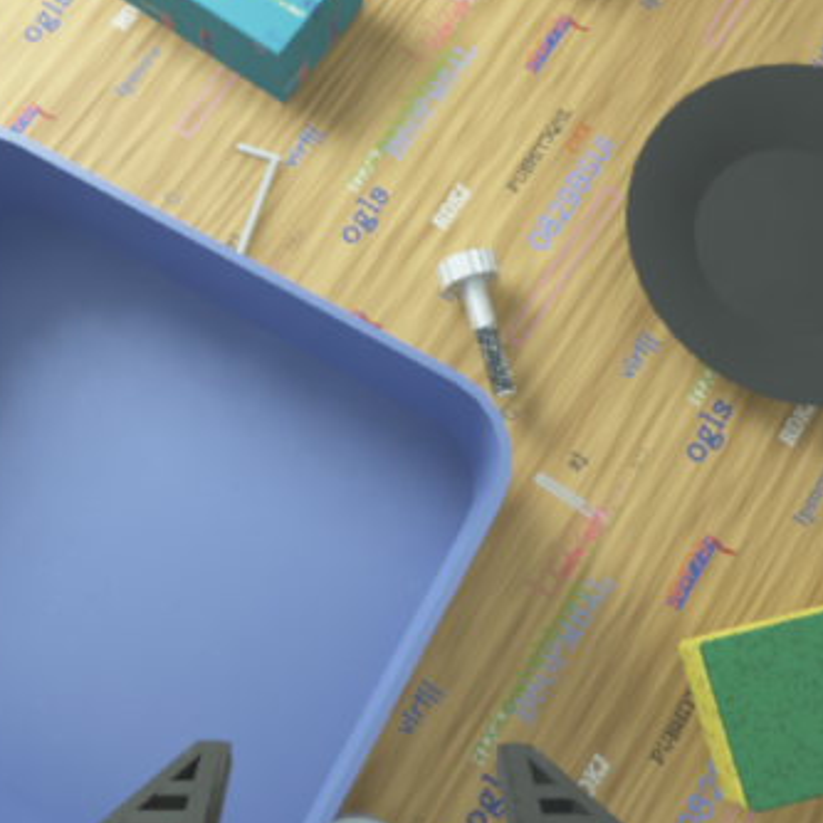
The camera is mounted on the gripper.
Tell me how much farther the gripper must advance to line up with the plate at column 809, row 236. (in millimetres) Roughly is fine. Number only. 285
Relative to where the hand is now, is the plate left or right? right
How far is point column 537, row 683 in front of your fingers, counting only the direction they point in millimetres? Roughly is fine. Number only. 190
